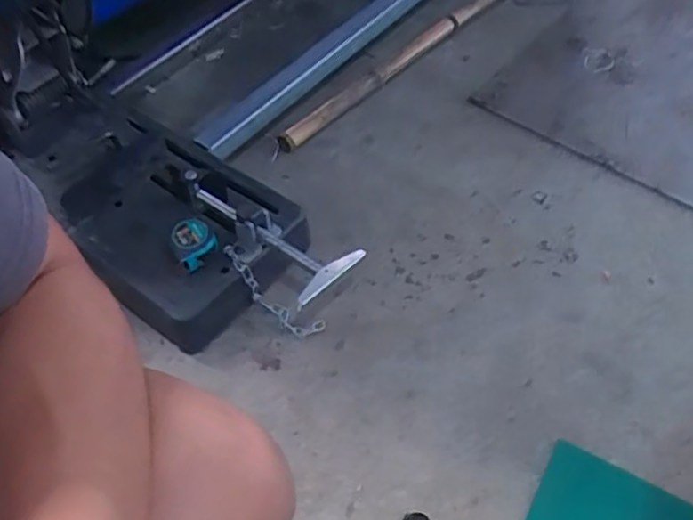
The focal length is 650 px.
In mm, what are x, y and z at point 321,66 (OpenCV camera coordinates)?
(-43, -336, 1131)

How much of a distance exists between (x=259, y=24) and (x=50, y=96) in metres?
0.46

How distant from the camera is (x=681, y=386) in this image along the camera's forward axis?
0.82 meters

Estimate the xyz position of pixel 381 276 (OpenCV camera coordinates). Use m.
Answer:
(0.049, 0.023, 0.925)

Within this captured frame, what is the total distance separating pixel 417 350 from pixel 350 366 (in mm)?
91

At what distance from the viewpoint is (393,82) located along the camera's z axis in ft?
3.70

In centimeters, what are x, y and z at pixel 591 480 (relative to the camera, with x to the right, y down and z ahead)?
(28.4, 25.5, 75.5)

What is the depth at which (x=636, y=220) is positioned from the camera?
3.250ft

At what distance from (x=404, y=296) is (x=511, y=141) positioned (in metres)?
0.36

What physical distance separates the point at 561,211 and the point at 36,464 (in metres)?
0.89

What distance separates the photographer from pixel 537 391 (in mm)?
819

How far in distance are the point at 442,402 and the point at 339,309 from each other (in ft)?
0.61

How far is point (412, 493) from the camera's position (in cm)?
74.7

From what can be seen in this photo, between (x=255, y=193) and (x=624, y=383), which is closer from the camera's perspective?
(x=624, y=383)

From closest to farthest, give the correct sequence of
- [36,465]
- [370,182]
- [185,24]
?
[36,465] → [370,182] → [185,24]

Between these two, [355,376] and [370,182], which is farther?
[370,182]

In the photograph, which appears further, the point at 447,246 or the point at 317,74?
the point at 317,74

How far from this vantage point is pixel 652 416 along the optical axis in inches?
31.43

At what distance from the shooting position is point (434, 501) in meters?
0.74

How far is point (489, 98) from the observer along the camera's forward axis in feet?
3.80

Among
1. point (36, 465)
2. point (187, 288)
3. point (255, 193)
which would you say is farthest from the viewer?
point (255, 193)

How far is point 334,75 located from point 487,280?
465 millimetres

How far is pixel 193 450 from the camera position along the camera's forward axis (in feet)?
1.07
